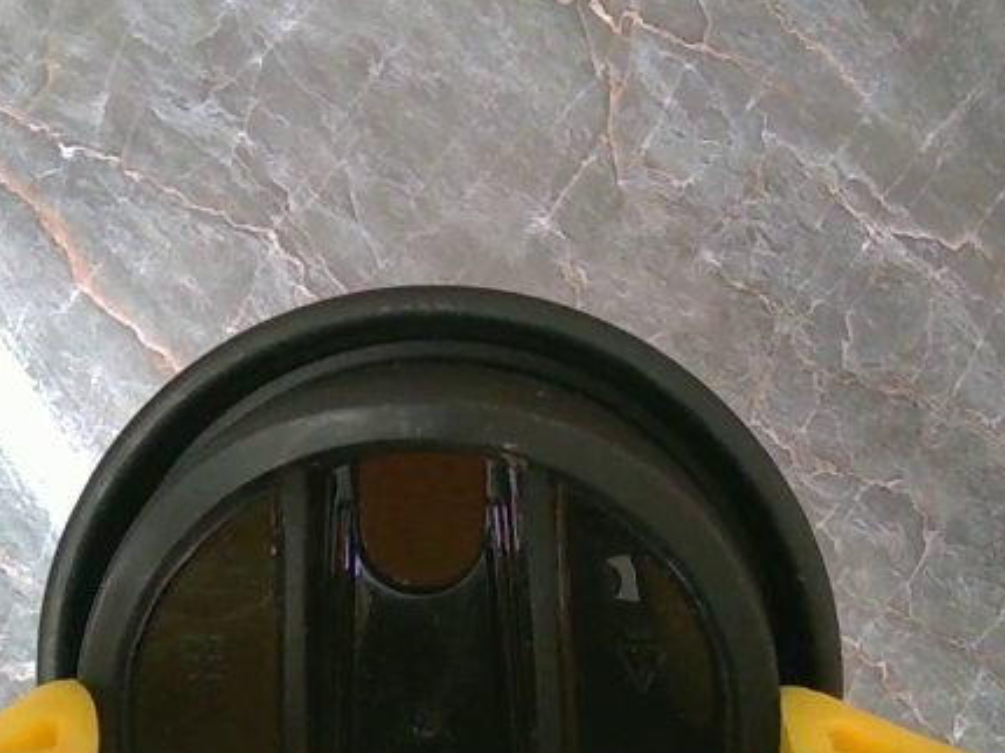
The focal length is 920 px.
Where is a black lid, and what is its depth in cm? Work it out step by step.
Position in the image: (445, 618)
Edge pixels: (45, 630), (833, 630)
Span in pixels = 833 - 45 = 788 px
Physical span ~ 8.7 cm
Distance from the camera = focal length * physical span / span in pixels = 920 * 8.7 / 788 = 10.2 cm
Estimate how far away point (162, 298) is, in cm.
20.8
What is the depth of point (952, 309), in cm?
21.3
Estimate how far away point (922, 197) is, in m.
0.21
